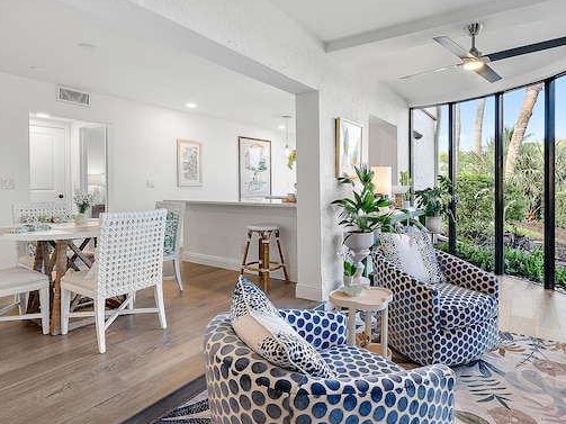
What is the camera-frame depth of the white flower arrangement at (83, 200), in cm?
332.0
